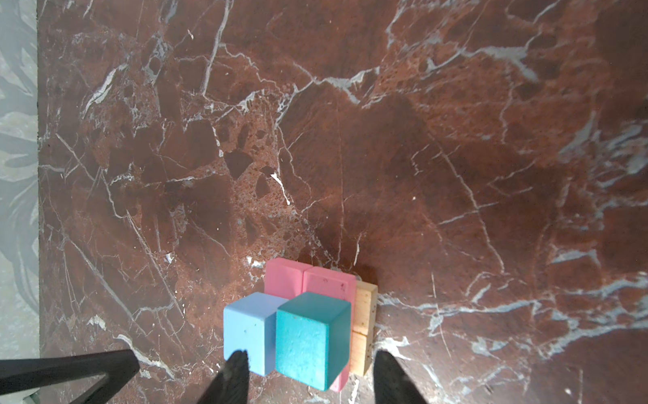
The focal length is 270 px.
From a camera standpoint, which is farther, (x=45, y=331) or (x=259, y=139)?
(x=45, y=331)

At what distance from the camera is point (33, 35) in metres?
0.472

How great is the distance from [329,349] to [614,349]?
4.85 inches

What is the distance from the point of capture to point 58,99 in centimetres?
38.8

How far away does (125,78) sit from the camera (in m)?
0.303

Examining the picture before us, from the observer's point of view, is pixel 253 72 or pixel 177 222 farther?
pixel 177 222

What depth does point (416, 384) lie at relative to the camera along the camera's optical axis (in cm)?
16.3

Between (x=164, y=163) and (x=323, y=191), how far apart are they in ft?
0.604

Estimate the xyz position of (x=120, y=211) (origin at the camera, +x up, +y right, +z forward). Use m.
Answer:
(-0.010, -0.244, 0.313)

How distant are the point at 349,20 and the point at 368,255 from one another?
14.1cm

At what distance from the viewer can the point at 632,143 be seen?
4.86 inches

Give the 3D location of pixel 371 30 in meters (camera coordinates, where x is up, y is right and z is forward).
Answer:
(0.099, 0.029, 0.173)

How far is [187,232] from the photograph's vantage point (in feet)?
0.842

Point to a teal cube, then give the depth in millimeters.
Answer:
[312,337], 125 millimeters

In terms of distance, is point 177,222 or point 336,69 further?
point 177,222

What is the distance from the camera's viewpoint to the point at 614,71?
0.412 ft

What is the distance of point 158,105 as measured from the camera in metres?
0.274

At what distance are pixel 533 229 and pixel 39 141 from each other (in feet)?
2.144
